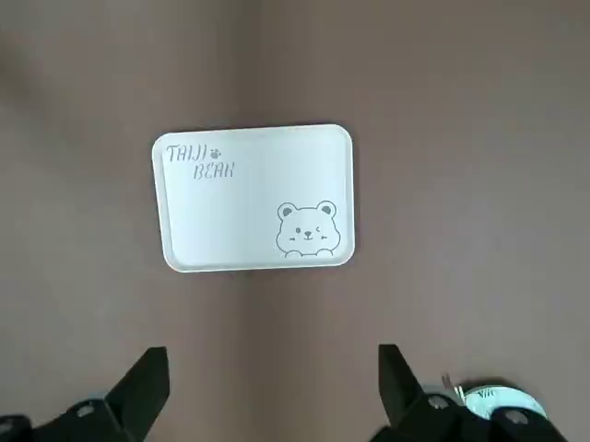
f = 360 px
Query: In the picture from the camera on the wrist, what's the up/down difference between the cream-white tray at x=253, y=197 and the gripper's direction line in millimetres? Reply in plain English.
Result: 46 millimetres up in the wrist view.
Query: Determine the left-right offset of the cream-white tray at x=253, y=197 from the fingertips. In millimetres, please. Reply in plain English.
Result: Maybe 61 millimetres to the left.
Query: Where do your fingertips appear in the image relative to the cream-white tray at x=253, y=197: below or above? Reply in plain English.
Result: In the image, the fingertips are below the cream-white tray at x=253, y=197.
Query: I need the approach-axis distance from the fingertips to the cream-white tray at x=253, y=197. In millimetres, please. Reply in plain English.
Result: 415 millimetres ahead.
